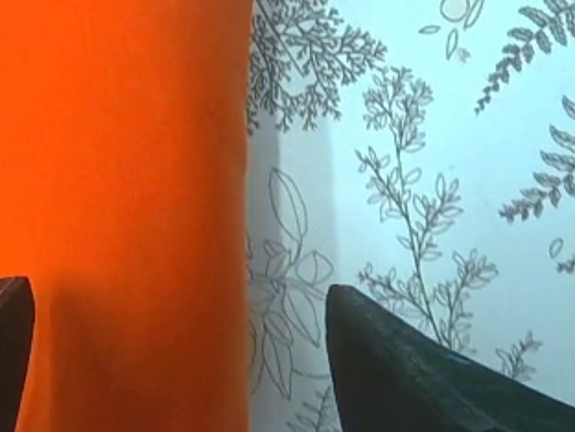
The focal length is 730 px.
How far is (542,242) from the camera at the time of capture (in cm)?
19.9

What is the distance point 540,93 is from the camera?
7.77 inches

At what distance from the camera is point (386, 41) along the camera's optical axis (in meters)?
0.199

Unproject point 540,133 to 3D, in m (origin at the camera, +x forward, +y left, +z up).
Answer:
(0.198, -0.065, 0.021)

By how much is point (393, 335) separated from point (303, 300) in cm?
8.9

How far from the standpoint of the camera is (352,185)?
7.93 inches

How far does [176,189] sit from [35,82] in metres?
0.040

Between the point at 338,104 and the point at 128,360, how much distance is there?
0.297 ft

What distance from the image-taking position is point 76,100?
0.511 feet

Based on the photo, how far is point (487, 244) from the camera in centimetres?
20.0

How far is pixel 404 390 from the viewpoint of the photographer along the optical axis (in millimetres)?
101

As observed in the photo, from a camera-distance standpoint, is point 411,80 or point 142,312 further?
point 411,80

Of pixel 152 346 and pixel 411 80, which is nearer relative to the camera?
pixel 152 346

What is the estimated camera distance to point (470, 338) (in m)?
0.202

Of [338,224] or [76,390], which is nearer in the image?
[76,390]

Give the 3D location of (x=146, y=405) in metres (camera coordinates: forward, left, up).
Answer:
(0.158, 0.031, -0.042)

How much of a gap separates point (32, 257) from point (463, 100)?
11.8 centimetres

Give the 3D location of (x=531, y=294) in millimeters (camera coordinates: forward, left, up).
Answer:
(200, -63, -21)

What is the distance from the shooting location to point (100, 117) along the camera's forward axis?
15.6 centimetres

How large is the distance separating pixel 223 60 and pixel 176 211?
0.037m

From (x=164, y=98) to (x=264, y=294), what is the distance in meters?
0.070
